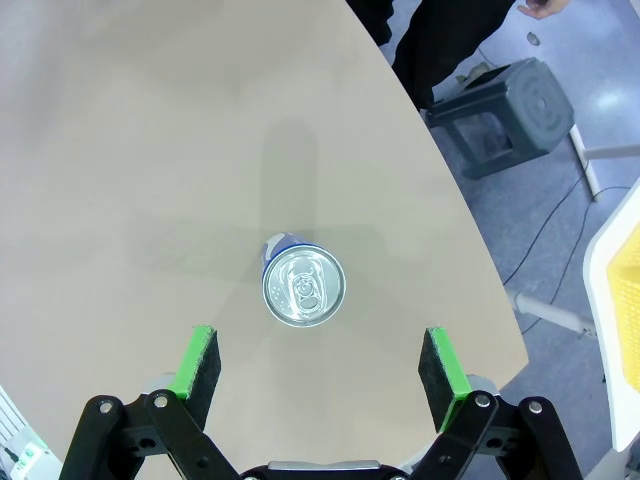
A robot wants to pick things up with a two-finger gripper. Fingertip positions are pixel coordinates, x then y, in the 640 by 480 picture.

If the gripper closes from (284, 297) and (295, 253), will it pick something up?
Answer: No

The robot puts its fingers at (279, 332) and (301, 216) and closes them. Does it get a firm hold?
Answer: Yes

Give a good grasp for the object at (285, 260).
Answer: [[254, 305], [344, 250]]

